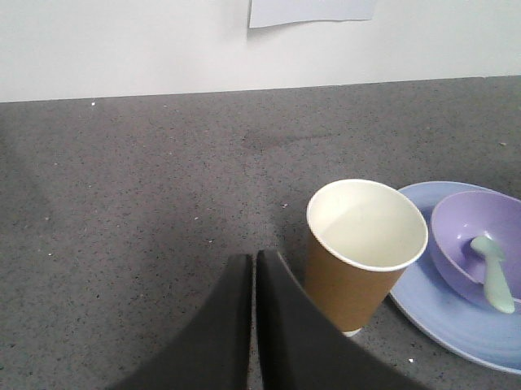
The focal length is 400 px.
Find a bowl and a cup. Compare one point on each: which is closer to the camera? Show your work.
Bowl: pixel (466, 215), depth ≈ 43.0 cm
Cup: pixel (369, 231), depth ≈ 35.2 cm
Compare the depths: 35.2 < 43.0
Answer: cup
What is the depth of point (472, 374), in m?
0.343
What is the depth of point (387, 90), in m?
0.685
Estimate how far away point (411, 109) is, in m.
0.644
